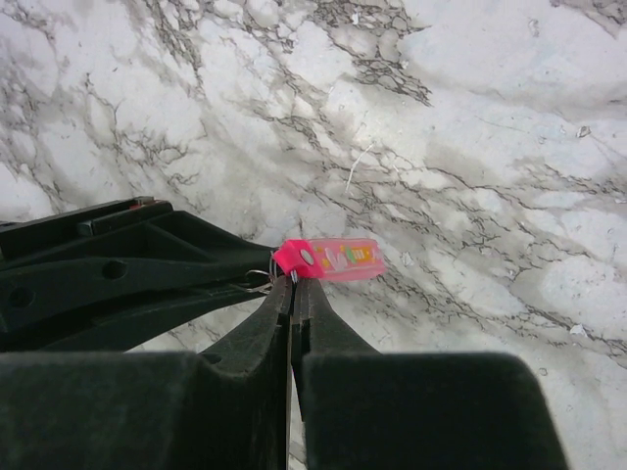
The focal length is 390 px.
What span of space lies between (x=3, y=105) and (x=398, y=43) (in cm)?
43.8

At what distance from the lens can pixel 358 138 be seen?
303 mm

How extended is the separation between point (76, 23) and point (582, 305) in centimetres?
51.9

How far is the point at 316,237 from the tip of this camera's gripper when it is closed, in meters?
0.168

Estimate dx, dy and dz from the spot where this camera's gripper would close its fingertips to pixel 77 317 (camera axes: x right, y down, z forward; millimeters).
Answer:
(-94, 16, 13)

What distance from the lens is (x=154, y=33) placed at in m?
0.361

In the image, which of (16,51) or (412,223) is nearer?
(412,223)

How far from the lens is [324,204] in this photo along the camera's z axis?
313 millimetres

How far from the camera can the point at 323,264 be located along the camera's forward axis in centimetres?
15.5

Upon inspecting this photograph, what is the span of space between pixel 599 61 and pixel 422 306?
203 mm

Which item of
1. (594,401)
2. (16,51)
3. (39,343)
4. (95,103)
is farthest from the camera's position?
(16,51)

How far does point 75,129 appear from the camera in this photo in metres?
0.397

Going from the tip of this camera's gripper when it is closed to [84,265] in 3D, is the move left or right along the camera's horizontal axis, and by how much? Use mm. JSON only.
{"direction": "left", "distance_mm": 87}

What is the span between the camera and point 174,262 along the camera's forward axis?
6.76 inches

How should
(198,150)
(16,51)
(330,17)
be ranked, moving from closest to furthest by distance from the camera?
(330,17) < (198,150) < (16,51)

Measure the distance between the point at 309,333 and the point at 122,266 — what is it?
109 millimetres

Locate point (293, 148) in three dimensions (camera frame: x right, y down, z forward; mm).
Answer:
(-18, -73, 320)

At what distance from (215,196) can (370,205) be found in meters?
0.141

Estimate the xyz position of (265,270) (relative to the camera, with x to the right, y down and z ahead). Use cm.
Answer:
(-2.3, 1.6, 18.3)

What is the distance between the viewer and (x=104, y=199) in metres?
0.387

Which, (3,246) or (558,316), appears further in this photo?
(558,316)

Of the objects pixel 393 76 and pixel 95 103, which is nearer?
pixel 393 76

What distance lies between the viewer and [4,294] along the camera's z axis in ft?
0.450

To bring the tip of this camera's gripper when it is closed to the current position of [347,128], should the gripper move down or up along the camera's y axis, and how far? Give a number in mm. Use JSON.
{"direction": "up", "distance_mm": 104}

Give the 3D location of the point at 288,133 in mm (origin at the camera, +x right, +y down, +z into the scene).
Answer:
(-22, -86, 321)

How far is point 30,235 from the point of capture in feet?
0.548

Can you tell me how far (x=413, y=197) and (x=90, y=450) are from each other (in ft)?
0.920
